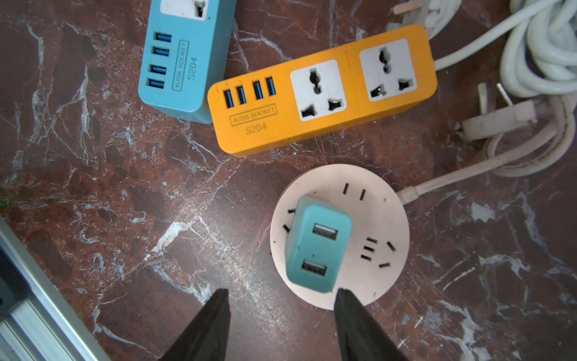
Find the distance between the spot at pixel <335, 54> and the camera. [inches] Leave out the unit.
5.6

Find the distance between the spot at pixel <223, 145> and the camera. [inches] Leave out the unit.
5.8

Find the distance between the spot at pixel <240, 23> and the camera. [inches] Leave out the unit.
6.8

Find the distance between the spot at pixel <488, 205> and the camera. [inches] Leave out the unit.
6.7

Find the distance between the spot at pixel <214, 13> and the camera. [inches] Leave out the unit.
5.6

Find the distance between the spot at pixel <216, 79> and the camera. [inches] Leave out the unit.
6.3

